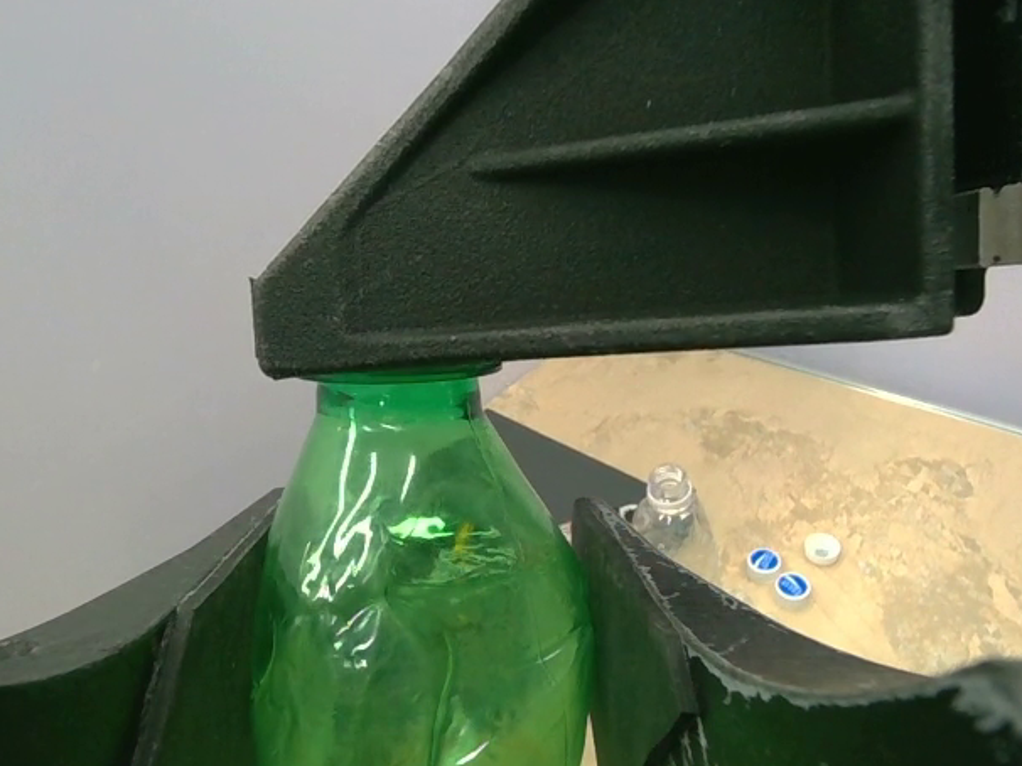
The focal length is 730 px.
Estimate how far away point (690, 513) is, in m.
0.53
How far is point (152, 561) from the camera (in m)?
0.72
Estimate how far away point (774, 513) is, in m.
0.73
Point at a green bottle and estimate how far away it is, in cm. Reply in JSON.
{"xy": [422, 630], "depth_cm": 9.7}
